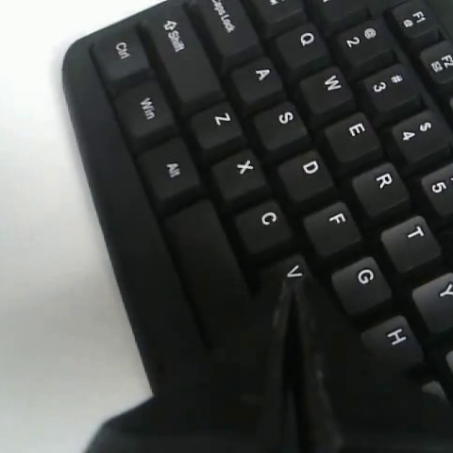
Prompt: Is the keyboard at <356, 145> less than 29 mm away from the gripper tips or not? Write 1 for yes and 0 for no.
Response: 0

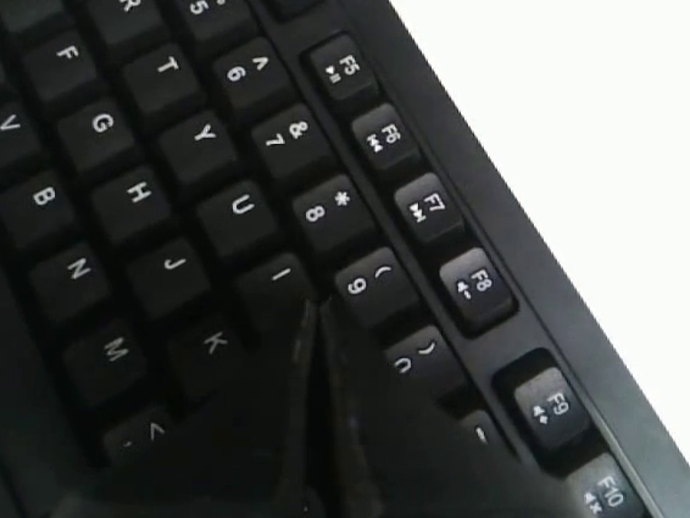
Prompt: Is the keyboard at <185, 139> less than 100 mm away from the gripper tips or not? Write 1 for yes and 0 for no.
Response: 1

